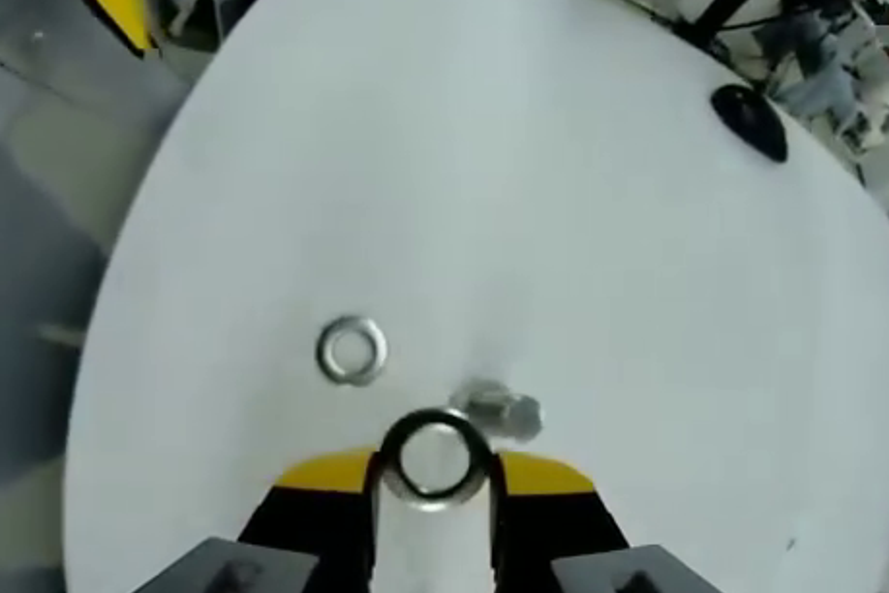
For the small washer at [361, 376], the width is 3.6 centimetres.
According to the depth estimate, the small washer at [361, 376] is 20.4 centimetres from the camera.
